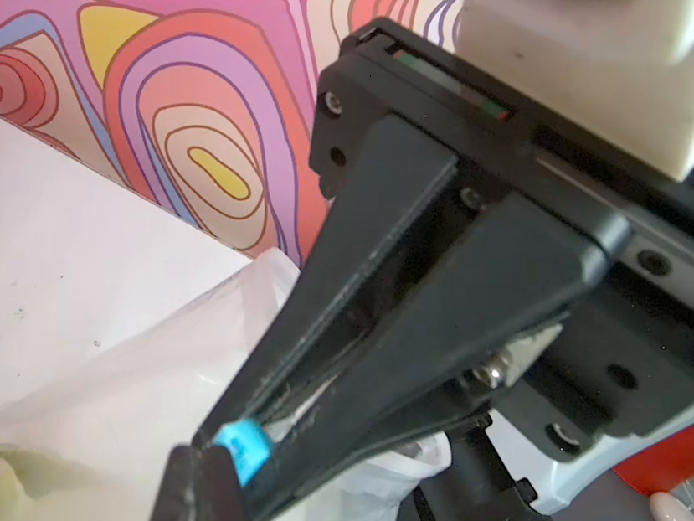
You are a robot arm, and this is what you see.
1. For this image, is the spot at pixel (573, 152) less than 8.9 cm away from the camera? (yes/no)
no
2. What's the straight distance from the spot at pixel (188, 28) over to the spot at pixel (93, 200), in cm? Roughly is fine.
about 21 cm
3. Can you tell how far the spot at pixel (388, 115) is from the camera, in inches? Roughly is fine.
about 5 in
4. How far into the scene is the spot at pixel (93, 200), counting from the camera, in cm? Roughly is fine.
about 58 cm
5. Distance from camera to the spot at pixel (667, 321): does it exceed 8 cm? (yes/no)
yes
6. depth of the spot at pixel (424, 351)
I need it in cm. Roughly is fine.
about 12 cm
